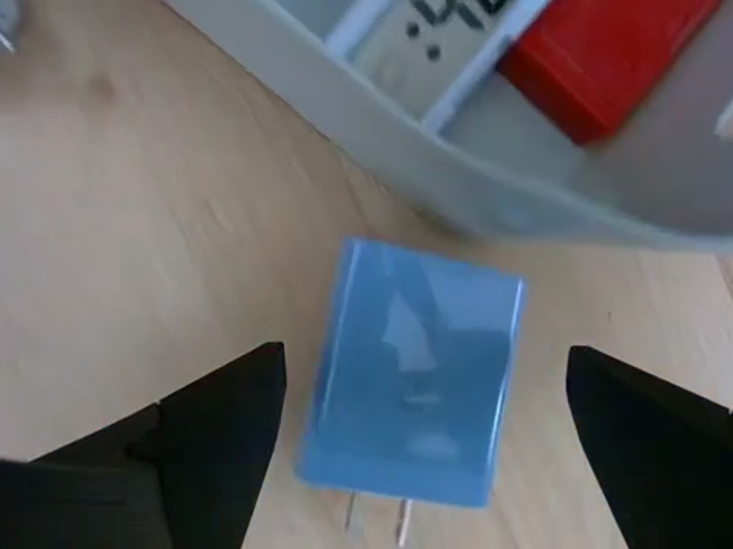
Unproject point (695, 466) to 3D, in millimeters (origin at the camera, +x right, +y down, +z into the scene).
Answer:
(46, 27, 67)

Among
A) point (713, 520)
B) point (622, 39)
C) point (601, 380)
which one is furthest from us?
point (622, 39)

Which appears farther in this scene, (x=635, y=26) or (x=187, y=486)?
(x=635, y=26)

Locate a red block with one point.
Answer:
[605, 57]

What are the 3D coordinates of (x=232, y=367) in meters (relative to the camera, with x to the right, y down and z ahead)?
(-0.024, 0.017, 0.091)

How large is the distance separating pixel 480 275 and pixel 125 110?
0.103 metres

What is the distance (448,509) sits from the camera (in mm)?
142

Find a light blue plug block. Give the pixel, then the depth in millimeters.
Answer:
(411, 373), 114 millimeters

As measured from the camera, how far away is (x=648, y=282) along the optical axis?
0.152 m

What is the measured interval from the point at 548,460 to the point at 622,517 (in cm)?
6.4

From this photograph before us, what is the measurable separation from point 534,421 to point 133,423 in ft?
0.376

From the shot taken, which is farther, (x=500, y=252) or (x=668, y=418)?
(x=500, y=252)

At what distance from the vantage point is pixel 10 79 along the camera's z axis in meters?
0.132

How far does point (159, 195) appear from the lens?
135mm

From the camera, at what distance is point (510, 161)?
14.5 cm

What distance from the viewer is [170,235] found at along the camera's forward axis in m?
0.135

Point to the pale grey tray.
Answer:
(605, 212)

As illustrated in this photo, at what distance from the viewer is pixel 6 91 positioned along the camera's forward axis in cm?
13.2

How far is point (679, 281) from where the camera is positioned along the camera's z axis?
0.153 metres

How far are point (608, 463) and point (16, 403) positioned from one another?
0.140 metres
